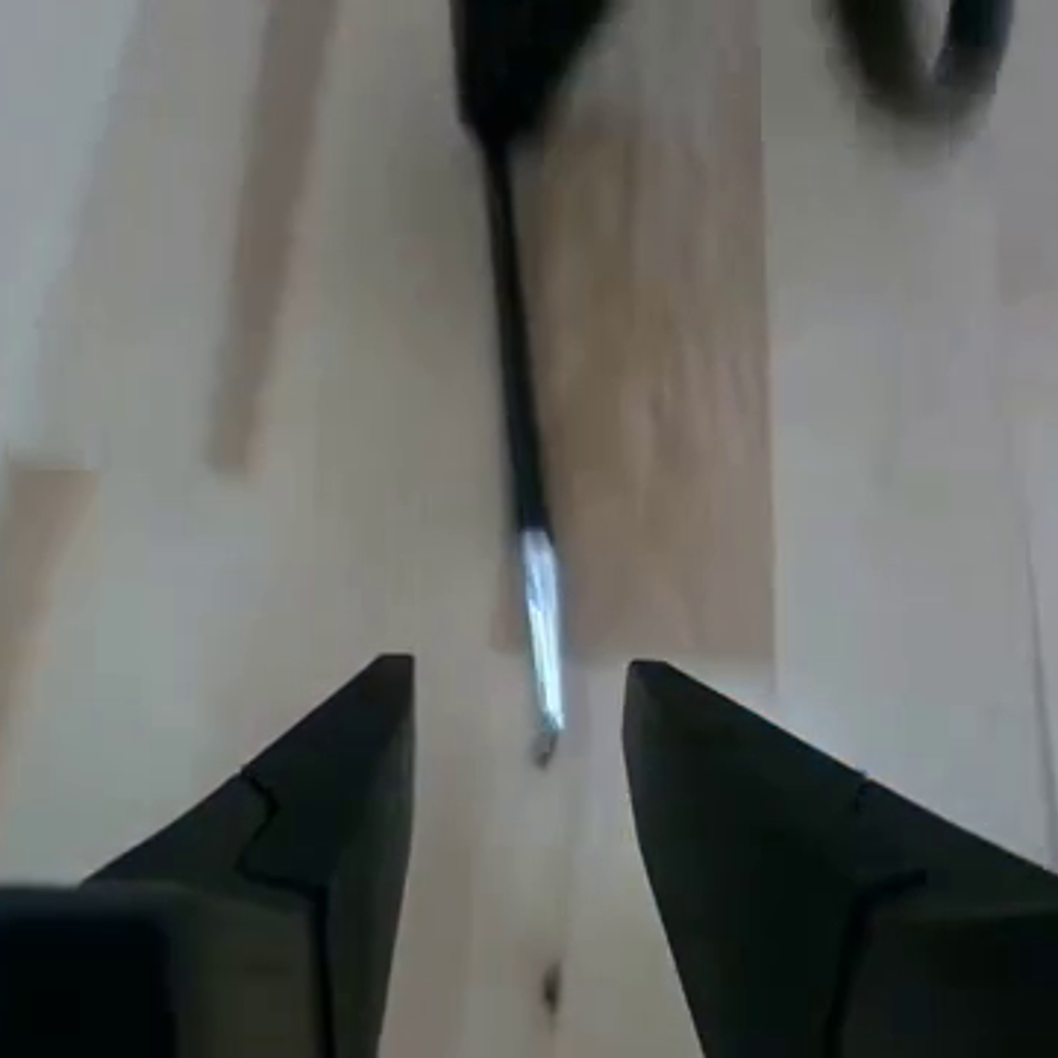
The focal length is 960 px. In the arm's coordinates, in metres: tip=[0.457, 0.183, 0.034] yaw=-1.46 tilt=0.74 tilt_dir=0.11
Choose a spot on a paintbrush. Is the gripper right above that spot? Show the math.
Paintbrush: pixel (512, 72)
Spot straight below the gripper: (501, 755)
Gap right in the image ≈ 0.003 m
Gap up in the image ≈ 0.121 m
Image right, in the arm's axes = (cos(yaw), sin(yaw)) = (cos(-1.46), sin(-1.46)) = (0.111, -0.994)
Image up, in the arm's axes = (-sin(yaw), cos(yaw)) = (0.994, 0.111)
Move = gap right × image right + gap up × image up = 0.003 × (0.111, -0.994) + 0.121 × (0.994, 0.111) = (0.121, 0.010) m
New position = tip + move = (0.457, 0.183) + (0.121, 0.010) = (0.578, 0.193) m
Distance to move = √(0.121² + 0.010²) = 0.121 m
Lined up (within 0.02 m)? 0.121 ≥ 0.02, so no
